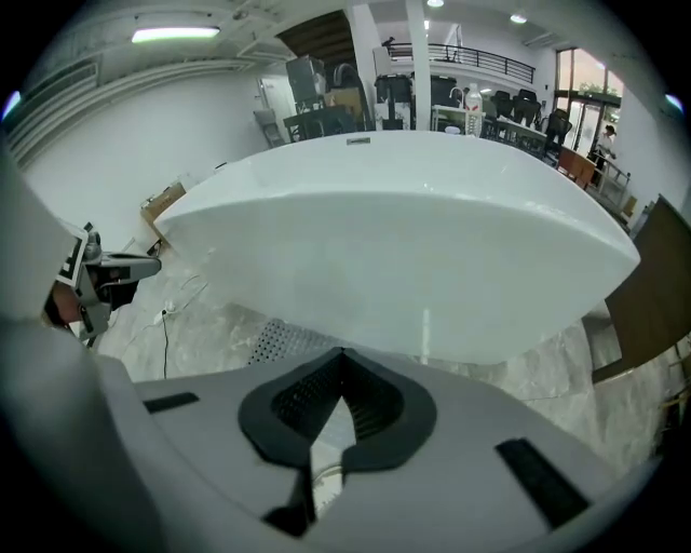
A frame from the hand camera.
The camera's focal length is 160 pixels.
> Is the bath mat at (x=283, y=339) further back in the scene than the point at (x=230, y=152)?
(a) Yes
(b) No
(b) No
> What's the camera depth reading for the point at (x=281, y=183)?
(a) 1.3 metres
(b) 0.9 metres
(b) 0.9 metres
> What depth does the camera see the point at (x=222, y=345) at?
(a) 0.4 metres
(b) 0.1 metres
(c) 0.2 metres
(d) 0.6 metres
(d) 0.6 metres
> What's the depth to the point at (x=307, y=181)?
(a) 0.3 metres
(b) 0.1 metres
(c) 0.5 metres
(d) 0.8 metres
(d) 0.8 metres
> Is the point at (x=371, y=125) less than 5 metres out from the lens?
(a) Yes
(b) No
(a) Yes
